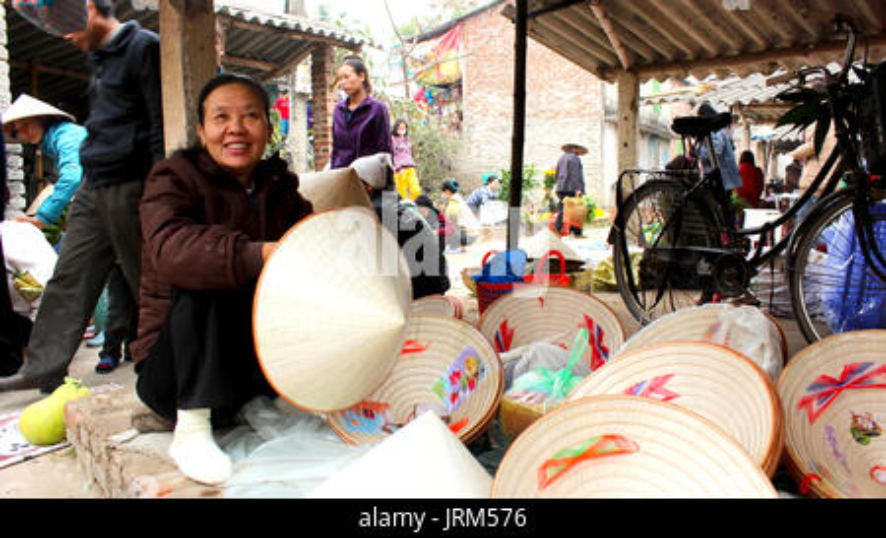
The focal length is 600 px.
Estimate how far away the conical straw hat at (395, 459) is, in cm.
115.5
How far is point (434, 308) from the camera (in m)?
2.500
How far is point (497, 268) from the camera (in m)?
3.182
